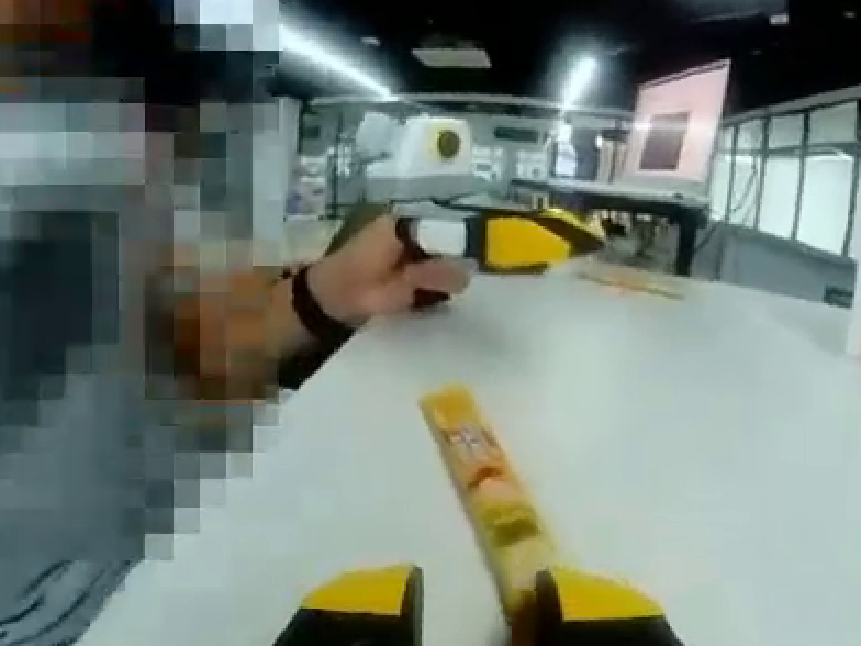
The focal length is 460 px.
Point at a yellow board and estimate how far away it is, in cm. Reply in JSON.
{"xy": [517, 546], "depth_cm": 13.7}
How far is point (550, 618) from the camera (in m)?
0.090
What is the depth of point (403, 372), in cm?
27.4
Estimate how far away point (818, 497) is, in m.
0.168
